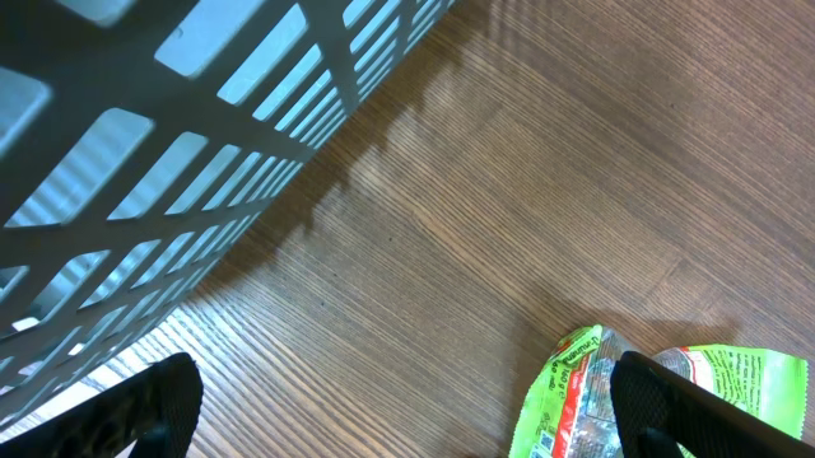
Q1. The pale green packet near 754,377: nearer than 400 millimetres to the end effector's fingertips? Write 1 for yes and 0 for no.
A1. 1

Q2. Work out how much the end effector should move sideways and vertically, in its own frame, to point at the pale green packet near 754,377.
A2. 225 millimetres right / 131 millimetres down

